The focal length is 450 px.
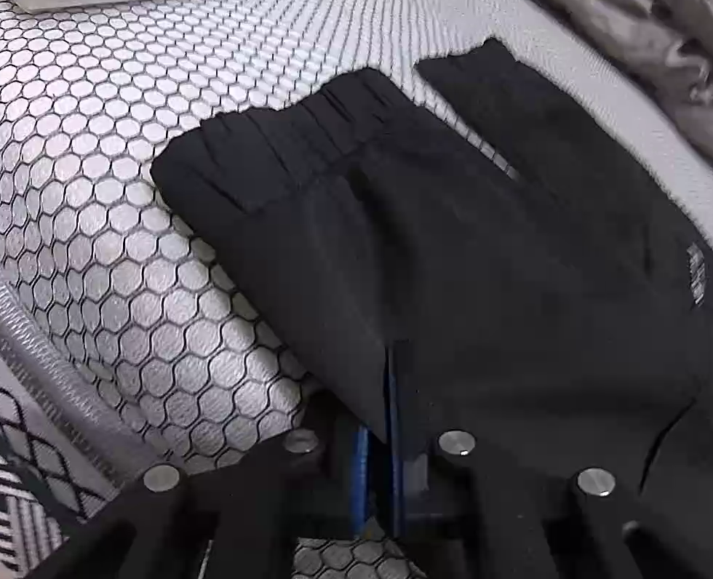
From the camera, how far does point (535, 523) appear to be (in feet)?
0.20

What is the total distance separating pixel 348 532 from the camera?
71mm

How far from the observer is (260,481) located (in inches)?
2.90

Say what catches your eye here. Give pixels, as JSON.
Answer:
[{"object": "black pants", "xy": [511, 276]}, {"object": "small pale label", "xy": [695, 276]}, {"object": "honeycomb-patterned mattress", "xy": [90, 188]}, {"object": "gathered elastic waistband", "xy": [294, 145]}]

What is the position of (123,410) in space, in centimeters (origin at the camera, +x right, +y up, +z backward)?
(-6.1, -3.3, -10.2)

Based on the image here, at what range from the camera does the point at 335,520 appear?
0.07 meters

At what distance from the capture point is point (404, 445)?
0.08 meters

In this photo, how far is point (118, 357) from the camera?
0.332ft

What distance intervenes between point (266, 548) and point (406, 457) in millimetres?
33

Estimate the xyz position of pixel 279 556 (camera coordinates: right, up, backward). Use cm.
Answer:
(-1.2, -4.1, -5.8)

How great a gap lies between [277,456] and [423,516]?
0.098 ft

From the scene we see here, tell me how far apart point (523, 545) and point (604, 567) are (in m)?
0.01

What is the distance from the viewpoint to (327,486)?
0.08 metres

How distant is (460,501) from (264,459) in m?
0.04

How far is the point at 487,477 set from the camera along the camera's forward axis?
0.236 feet
